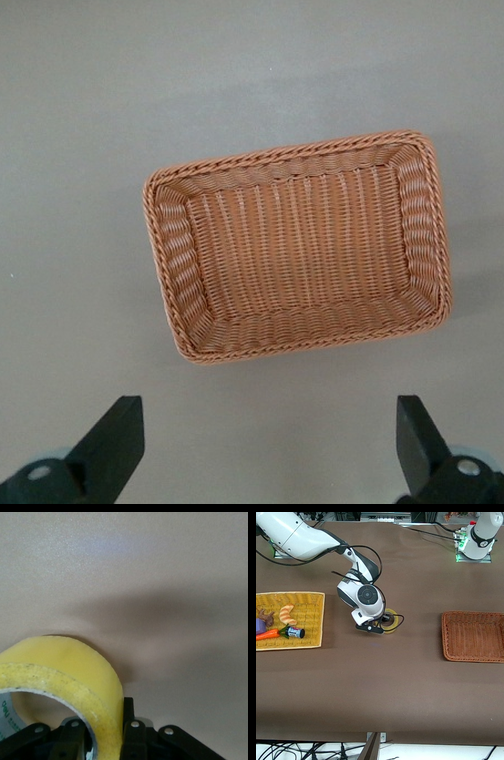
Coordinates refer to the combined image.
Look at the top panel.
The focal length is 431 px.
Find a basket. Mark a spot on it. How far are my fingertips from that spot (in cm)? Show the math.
Where the fingertips would meet: pixel (270, 405), depth ≈ 16.4 cm
Basket: pixel (294, 155), depth ≈ 48.3 cm
Forward = object depth − fingertip depth = 48.3 − 16.4 = 31.9 cm
Right of the fingertips ≈ 0.7 cm
Down from the fingertips ≈ -16.0 cm
Distance = √(forward² + right² + down²) = √(31.9² + 0.7² + (-16.0)²) = 35.7 cm
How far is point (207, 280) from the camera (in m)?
0.567
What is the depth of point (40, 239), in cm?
55.8
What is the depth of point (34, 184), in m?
0.547
